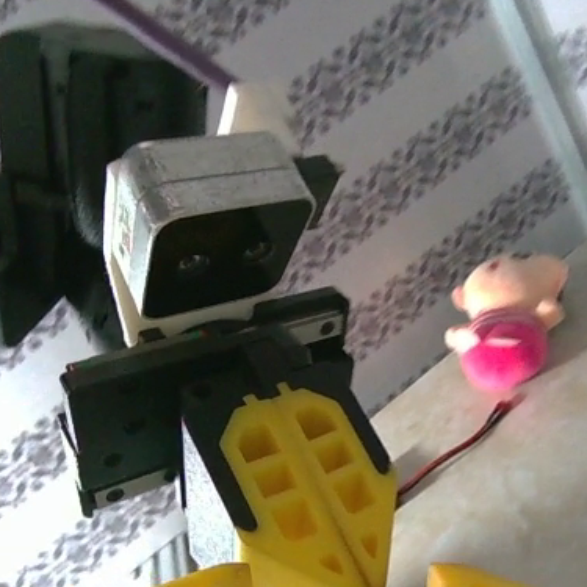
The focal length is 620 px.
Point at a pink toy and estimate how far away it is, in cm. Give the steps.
Location: (509, 296)
Opposite edges: (497, 390), (512, 256)
Span in the image = √((512 - 497)² + (390 - 256)²) = 135 px
Real span ≈ 15.4 cm
Distance = focal length · real span / span in the image = 620 · 15.4 / 135 = 70.7 cm
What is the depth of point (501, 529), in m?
0.53
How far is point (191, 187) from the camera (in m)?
0.14
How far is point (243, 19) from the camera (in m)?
0.66
